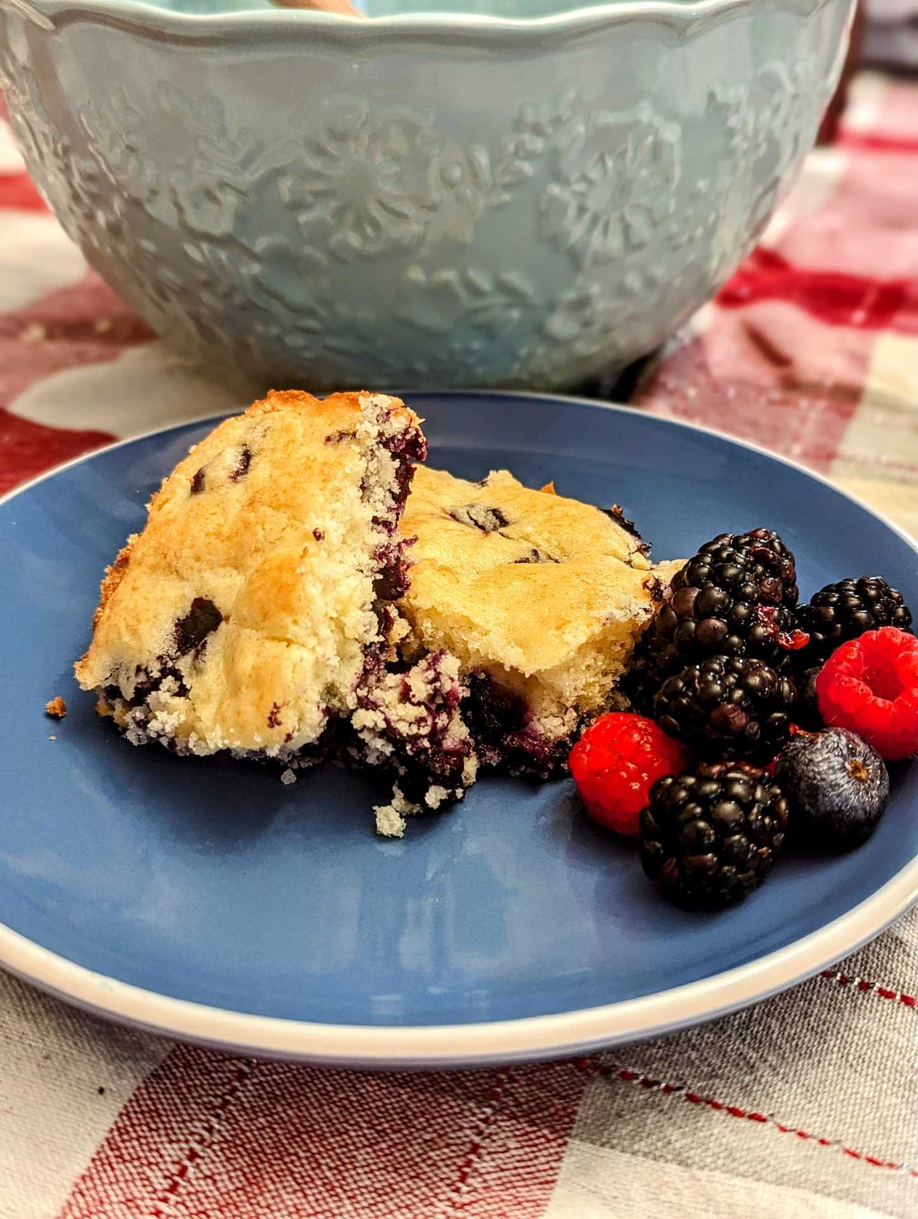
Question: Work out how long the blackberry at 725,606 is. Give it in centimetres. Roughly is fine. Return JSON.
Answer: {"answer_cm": 3}

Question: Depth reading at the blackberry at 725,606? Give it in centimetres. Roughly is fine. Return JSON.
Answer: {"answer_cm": 28}

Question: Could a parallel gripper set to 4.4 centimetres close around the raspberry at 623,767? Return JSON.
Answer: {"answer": true}

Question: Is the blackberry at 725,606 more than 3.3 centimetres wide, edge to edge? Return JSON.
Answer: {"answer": false}

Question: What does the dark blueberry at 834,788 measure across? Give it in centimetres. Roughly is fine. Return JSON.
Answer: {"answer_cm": 2}

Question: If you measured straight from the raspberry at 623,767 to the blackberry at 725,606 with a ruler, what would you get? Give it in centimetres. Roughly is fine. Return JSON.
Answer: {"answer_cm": 3}

